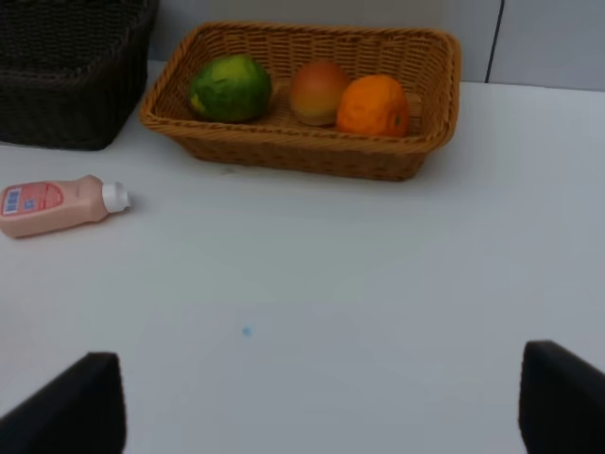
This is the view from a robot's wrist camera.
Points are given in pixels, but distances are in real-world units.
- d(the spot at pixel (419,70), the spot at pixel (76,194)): 38.8 cm.
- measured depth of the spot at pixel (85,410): 10.3 cm.
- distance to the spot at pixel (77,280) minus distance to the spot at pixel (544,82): -17.0 cm.
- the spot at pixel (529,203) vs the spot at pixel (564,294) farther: The spot at pixel (529,203).
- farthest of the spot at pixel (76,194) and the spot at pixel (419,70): The spot at pixel (419,70).
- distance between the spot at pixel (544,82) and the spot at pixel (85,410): 67.7 cm.
